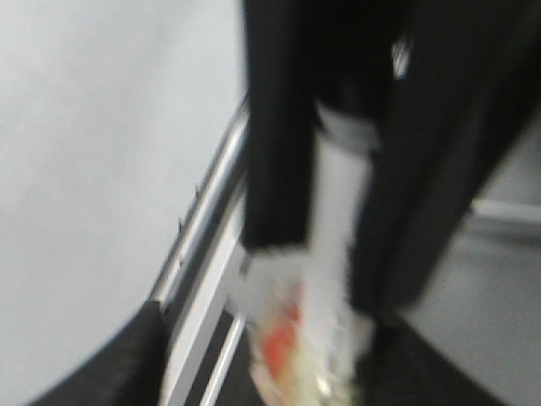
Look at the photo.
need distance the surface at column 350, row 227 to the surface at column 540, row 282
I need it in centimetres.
107.9
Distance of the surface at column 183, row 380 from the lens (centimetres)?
35.7
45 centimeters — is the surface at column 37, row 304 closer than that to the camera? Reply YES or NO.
YES
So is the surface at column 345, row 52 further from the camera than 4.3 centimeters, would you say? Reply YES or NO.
YES
